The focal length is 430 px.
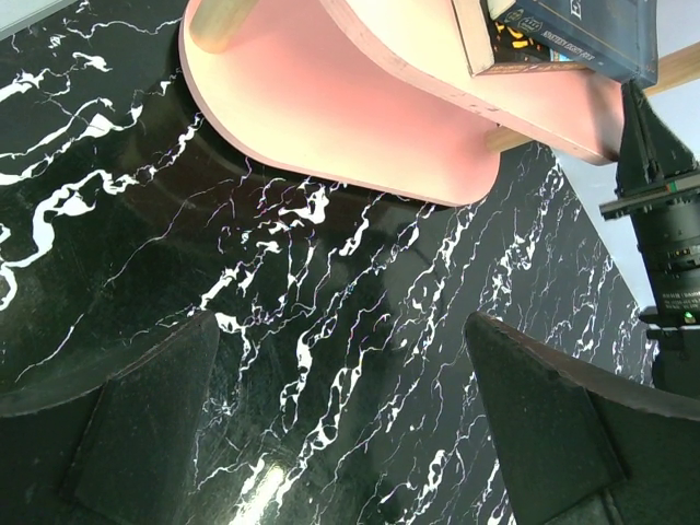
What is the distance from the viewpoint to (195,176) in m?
0.347

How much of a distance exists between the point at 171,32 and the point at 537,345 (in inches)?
14.69

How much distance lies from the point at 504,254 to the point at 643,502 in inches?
21.67

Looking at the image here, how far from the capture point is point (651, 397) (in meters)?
0.077

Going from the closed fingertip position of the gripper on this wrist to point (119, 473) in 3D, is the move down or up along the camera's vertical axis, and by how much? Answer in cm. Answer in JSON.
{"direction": "down", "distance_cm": 2.2}

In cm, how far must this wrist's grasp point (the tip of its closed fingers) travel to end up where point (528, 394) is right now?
6.6

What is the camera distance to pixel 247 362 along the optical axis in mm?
358

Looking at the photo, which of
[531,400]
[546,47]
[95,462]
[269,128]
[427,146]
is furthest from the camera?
[427,146]

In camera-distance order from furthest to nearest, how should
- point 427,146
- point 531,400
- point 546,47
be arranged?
point 427,146 > point 546,47 > point 531,400

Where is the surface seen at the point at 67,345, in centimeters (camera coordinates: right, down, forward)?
(-19.2, 5.3, 28.5)

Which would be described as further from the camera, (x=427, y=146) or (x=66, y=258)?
(x=427, y=146)

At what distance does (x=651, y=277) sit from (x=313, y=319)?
0.299 m

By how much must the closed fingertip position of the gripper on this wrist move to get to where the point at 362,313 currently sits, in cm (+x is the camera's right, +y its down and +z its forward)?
(1.3, 2.8, 28.5)

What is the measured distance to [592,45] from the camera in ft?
0.938

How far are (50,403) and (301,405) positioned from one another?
32.9 centimetres

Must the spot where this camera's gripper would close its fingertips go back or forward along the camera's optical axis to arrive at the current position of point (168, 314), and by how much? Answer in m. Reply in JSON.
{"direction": "forward", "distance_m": 0.176}

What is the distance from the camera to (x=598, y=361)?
2.362 feet

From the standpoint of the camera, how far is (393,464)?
438 millimetres

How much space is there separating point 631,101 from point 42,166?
0.432 meters

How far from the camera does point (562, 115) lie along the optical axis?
323 mm

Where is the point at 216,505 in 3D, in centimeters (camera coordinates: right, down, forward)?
(-10.7, 18.8, 33.1)

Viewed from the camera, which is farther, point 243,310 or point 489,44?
point 243,310

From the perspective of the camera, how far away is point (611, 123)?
375 mm

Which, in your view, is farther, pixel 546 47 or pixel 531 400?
pixel 546 47

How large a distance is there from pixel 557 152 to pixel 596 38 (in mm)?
439

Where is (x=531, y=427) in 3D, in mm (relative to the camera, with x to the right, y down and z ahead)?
(42, 38, 100)

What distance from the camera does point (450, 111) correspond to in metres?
0.498
